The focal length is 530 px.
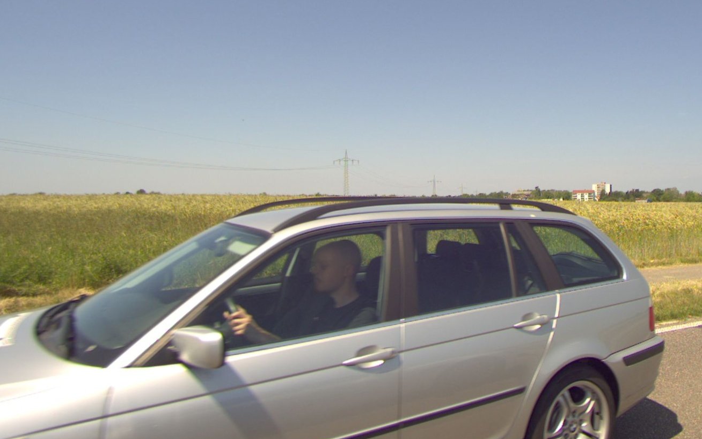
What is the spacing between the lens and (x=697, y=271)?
3129 millimetres

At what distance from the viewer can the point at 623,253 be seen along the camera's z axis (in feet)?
9.73

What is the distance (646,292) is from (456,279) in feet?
5.06

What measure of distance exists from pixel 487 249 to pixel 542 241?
149cm

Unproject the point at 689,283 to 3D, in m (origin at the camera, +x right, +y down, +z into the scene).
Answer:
(2.13, 0.38, 3.04)

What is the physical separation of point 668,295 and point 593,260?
1.54ft

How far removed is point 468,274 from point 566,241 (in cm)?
109

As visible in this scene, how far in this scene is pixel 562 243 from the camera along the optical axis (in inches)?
127

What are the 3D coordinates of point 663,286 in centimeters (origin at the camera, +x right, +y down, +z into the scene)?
(191, 39, 298)

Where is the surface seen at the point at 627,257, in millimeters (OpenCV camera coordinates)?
(1673, 223, 2952)

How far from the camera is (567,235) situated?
128 inches

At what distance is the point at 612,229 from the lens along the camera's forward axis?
307cm

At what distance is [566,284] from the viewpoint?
305cm

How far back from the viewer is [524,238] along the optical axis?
2.95m

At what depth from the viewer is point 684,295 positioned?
302 centimetres

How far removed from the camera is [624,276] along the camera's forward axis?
111 inches
